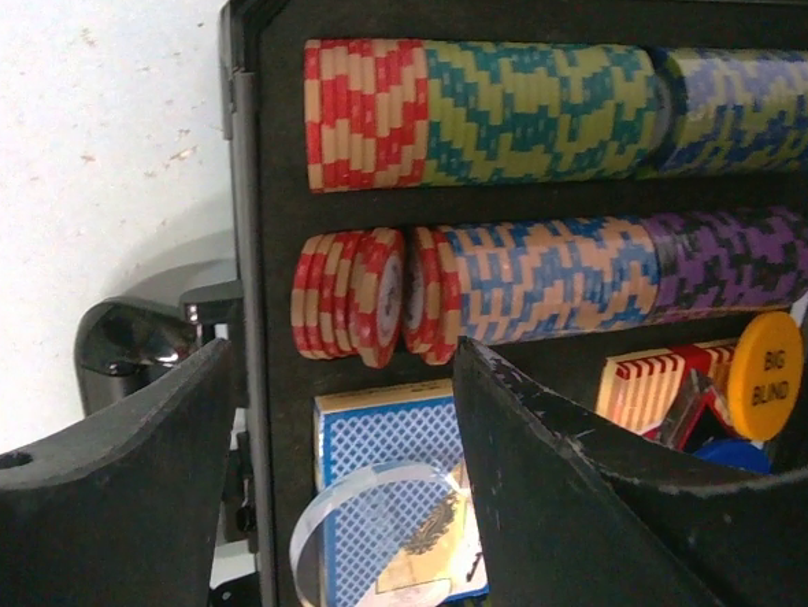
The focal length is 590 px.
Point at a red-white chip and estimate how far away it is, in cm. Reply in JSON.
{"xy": [375, 302], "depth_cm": 16.3}
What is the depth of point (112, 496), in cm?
6.8
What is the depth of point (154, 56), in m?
0.186
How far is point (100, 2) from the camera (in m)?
0.177
